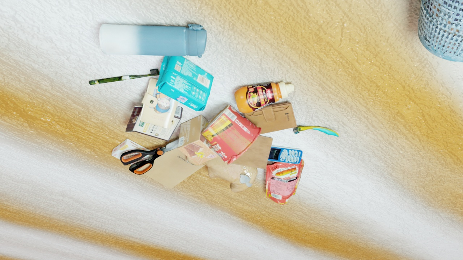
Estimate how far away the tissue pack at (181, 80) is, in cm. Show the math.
Edges: (160, 68), (210, 94)
Physical size across the view: about 13.1 cm
Size in pixels = sqrt((210 - 160)^2 + (94 - 68)^2) = 56 px
Focal length: about 330 px
Distance from the camera = focal length * physical size / size in pixels = 330 * 13.1 / 56 = 77.2 cm
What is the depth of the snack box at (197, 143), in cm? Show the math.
Edges: (188, 120), (202, 164)
Physical size across the view: about 13.4 cm
Size in pixels = sqrt((202 - 188)^2 + (164 - 120)^2) = 46 px
Distance from the camera = focal length * physical size / size in pixels = 330 * 13.4 / 46 = 96.1 cm
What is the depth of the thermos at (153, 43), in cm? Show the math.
Edges: (98, 37), (206, 41)
Physical size across the view: about 22.9 cm
Size in pixels = sqrt((206 - 98)^2 + (41 - 37)^2) = 108 px
Distance from the camera = focal length * physical size / size in pixels = 330 * 22.9 / 108 = 70.0 cm
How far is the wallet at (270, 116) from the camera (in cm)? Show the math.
Edges: (244, 115), (292, 106)
Physical size across the view: about 13.5 cm
Size in pixels = sqrt((292 - 244)^2 + (115 - 106)^2) = 49 px
Distance from the camera = focal length * physical size / size in pixels = 330 * 13.5 / 49 = 90.9 cm
